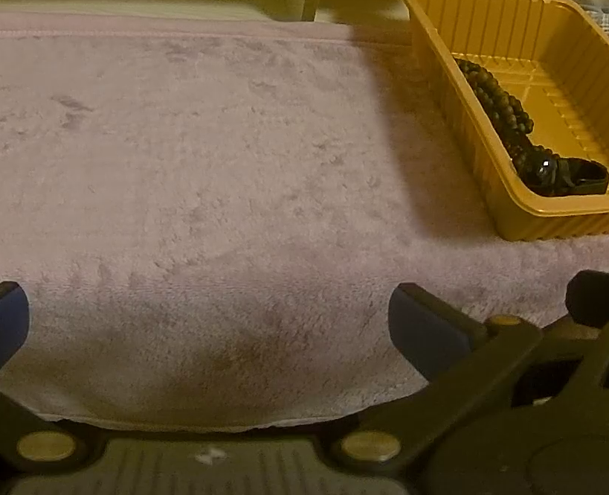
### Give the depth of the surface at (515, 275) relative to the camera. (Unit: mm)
336

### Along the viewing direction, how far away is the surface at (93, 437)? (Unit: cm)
6.3

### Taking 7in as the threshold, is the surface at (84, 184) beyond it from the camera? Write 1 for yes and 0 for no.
1

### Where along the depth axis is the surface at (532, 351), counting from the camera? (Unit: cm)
8.8

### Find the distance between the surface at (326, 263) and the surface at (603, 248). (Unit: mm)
212

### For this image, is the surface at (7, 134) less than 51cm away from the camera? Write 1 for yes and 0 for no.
1

